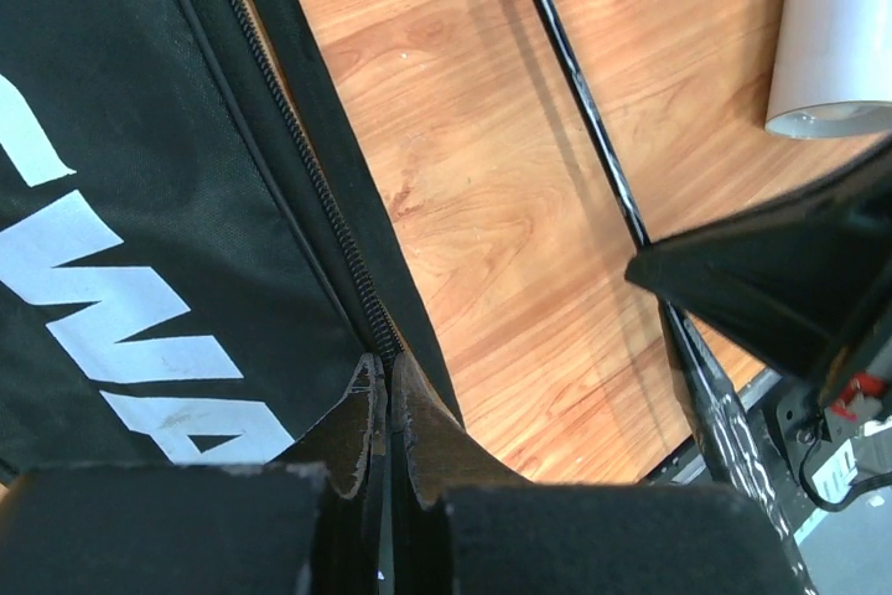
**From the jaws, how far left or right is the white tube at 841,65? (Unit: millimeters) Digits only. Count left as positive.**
-227

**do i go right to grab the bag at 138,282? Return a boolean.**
False

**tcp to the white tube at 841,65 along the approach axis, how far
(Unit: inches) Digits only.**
7.2

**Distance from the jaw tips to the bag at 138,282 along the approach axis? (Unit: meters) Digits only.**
0.034

